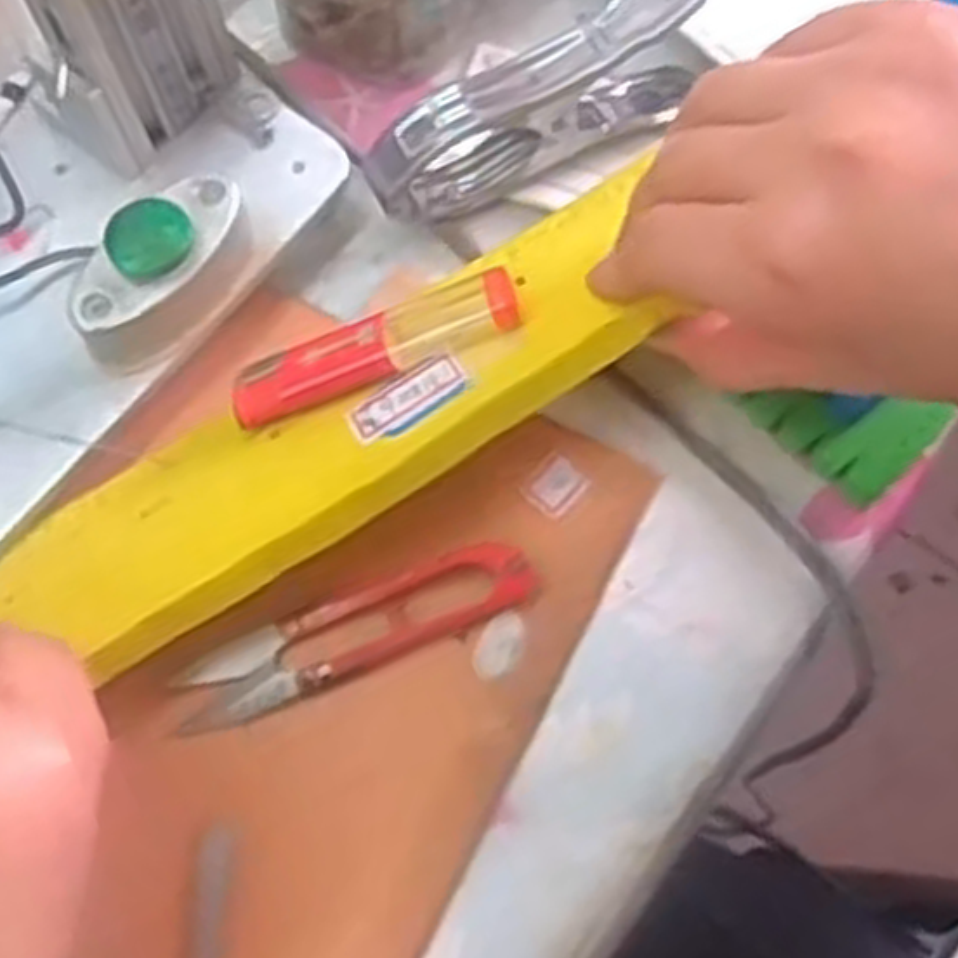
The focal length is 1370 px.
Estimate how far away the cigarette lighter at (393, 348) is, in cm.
38.4
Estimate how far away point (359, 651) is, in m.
0.371
